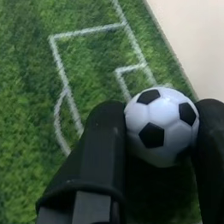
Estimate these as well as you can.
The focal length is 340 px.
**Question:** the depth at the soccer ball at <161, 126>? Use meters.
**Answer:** About 0.082m.

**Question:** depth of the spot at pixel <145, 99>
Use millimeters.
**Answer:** Depth: 87mm.

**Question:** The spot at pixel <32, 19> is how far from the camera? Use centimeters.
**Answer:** Roughly 13.1cm from the viewpoint.

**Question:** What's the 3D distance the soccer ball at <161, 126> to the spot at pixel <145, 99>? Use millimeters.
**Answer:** Roughly 9mm in a straight line.

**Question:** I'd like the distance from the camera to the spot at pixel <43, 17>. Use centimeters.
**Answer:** Approximately 13.2cm.

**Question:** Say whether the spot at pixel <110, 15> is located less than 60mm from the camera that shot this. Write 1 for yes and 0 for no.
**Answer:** 0

